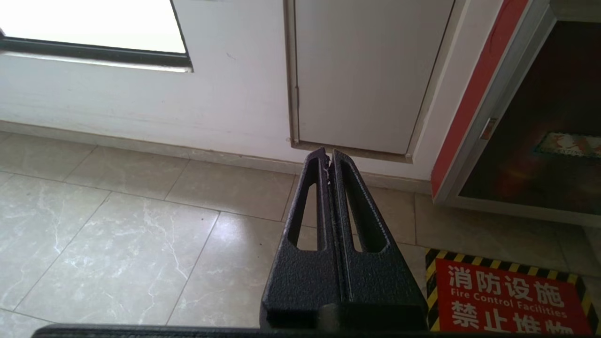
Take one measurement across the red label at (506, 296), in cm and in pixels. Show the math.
Physical span ≈ 52.0 cm
Endpoints: (438, 295), (578, 298)
Apparent span = √((578 − 438)² + (298 − 295)²) = 140 px
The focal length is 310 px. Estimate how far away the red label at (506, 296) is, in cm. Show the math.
Distance from the camera = focal length × physical span / apparent span = 310 × 52.0 / 140 = 115.1 cm
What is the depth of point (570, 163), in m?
0.985
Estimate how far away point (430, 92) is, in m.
1.138
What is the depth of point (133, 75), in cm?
132.5
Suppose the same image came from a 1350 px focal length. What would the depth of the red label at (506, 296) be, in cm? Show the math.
Distance from the camera = focal length × physical span / apparent span = 1350 × 52.0 / 140 = 501.4 cm
